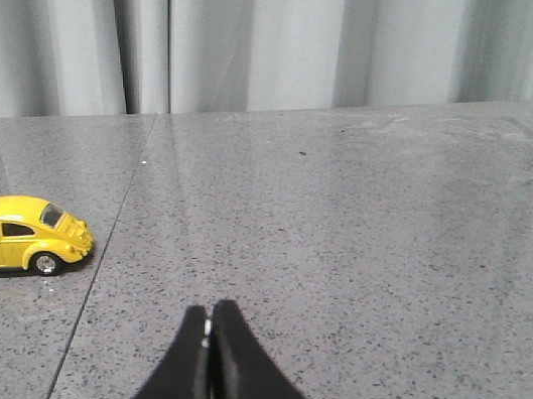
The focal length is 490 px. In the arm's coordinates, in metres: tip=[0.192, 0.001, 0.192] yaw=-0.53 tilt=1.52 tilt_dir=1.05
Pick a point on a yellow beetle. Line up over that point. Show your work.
Yellow beetle: pixel (12, 232)
Where the gripper would land: below the picture
Offset right in the picture: about -0.128 m
Offset up in the picture: about 0.177 m
Picture right, in the arm's axes = (cos(yaw), sin(yaw)) = (cos(-0.53), sin(-0.53)) = (0.863, -0.506)
Picture up, in the arm's axes = (-sin(yaw), cos(yaw)) = (0.506, 0.863)
Move = offset right * picture right + offset up * picture up = -0.128 * (0.863, -0.506) + 0.177 * (0.506, 0.863) = (-0.021, 0.218) m
Goal = tip + move = (0.192, 0.001) + (-0.021, 0.218) = (0.171, 0.219) m
Length of the move = sqrt((-0.021)^2 + 0.218^2) = 0.219 m
Lined up already (within 0.02 m)? 0.219 >= 0.02, so no
